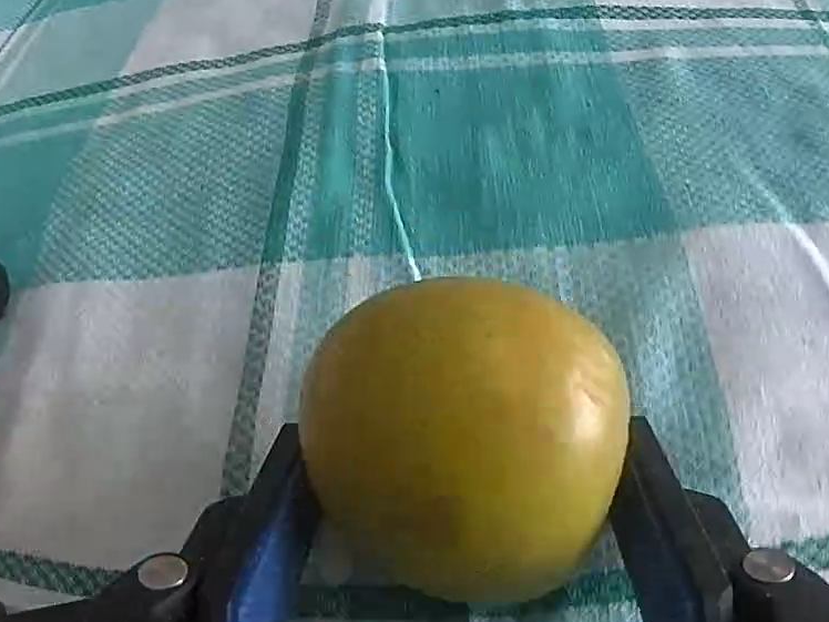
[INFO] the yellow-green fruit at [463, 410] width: 4.7 centimeters
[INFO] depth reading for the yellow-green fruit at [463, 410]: 8.6 centimeters
